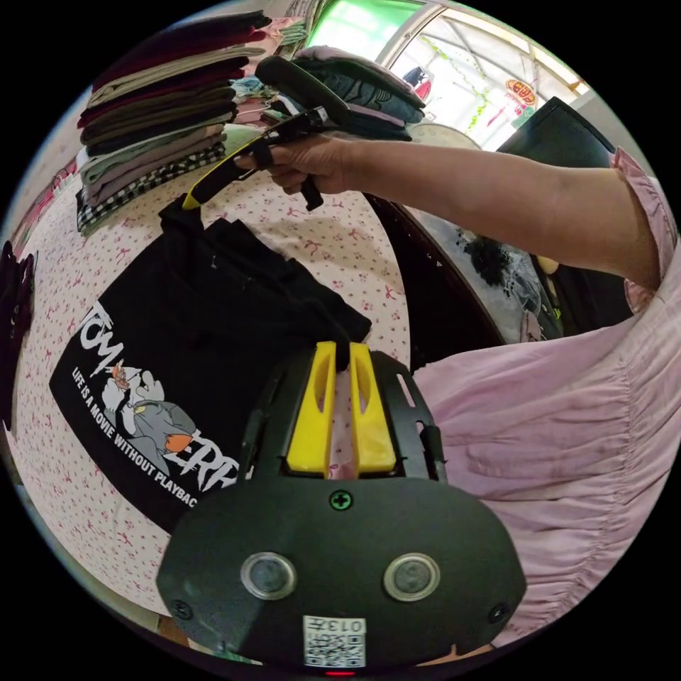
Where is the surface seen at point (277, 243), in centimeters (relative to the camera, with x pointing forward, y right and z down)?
(22.6, -8.1, -12.9)

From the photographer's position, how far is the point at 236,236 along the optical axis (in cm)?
20.5

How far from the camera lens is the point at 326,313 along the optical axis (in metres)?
0.209

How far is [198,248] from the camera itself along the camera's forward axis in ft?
0.597

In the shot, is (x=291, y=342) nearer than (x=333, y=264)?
Yes

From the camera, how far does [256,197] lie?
0.789 ft

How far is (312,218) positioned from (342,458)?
32.0cm

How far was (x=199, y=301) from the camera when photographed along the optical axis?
6.80 inches

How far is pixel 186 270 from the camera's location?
174mm

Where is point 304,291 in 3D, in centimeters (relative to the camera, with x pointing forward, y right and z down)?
(21.5, -4.2, -6.1)

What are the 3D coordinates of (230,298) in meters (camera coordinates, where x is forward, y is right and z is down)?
(0.184, -0.115, -0.050)

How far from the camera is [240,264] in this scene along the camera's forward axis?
19.6 centimetres

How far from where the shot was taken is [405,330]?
260 millimetres

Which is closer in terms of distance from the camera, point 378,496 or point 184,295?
point 378,496

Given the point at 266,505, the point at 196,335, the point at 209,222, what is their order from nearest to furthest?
the point at 266,505
the point at 196,335
the point at 209,222

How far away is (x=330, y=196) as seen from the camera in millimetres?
297

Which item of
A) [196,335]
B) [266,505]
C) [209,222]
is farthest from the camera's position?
[209,222]

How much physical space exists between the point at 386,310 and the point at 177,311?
246 millimetres

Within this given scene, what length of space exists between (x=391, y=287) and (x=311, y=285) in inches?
4.55

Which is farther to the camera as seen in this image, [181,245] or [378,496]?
[181,245]

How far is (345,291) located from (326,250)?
0.219 ft

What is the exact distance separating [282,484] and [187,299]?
20.7 centimetres

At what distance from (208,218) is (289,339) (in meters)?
0.207
